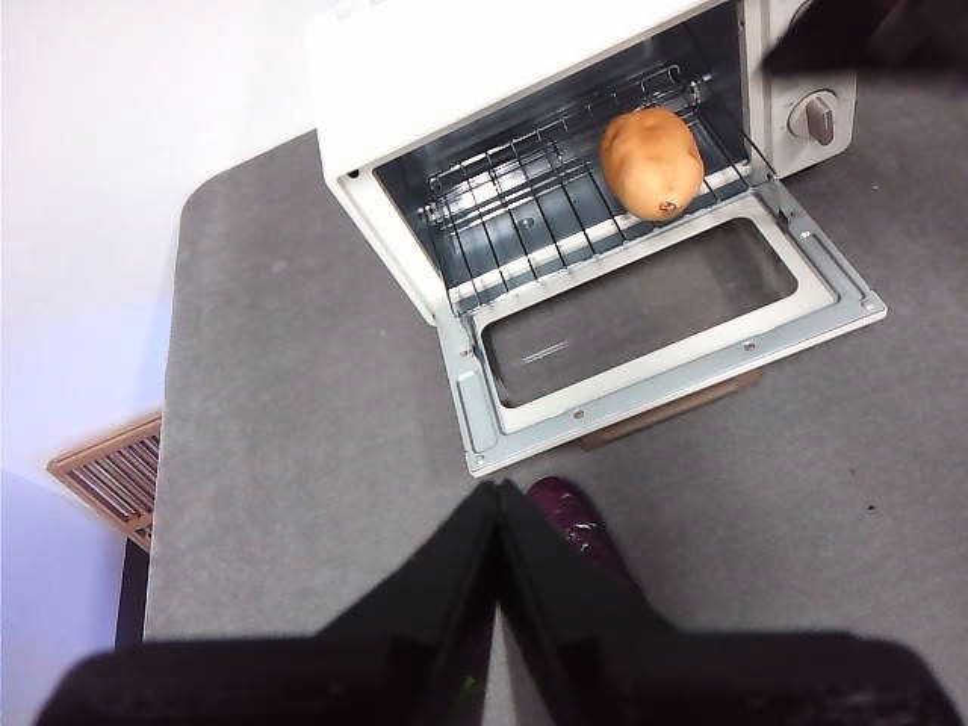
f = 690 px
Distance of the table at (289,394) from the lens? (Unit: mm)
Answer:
The depth of the table at (289,394) is 641 millimeters.
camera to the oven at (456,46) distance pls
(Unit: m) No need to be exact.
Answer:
The depth of the oven at (456,46) is 0.47 meters.
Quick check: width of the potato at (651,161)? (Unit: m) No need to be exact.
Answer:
To grasp the potato at (651,161), the gripper must open about 0.07 meters.
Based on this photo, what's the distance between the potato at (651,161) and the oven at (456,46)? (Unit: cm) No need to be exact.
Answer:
A straight line from the potato at (651,161) to the oven at (456,46) would be 15 centimeters long.
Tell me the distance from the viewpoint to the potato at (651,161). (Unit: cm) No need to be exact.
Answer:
The camera is separated from the potato at (651,161) by 48 centimeters.
